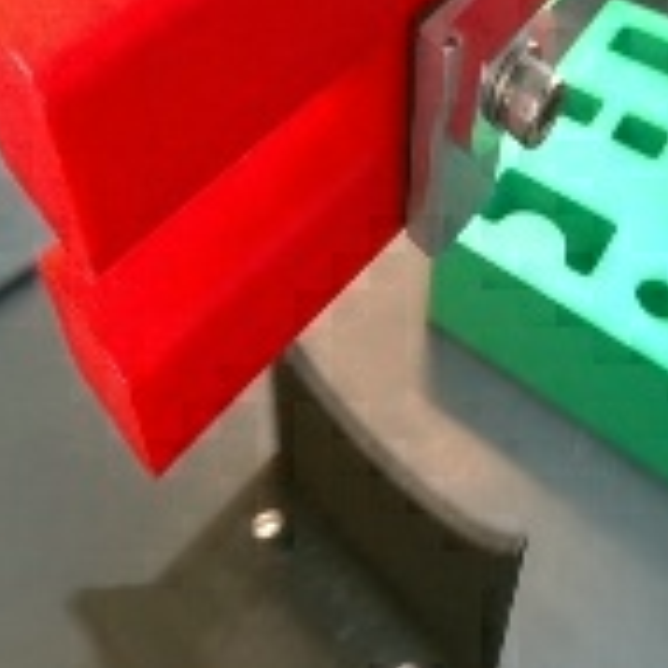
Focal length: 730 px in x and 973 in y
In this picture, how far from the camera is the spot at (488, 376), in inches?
14.5 in.
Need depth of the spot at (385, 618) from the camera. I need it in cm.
29.3 cm.
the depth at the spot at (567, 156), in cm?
38.3 cm.
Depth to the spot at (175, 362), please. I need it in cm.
10.9 cm.
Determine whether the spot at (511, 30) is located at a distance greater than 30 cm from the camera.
Nope.
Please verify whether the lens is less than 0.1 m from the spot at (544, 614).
Nope.
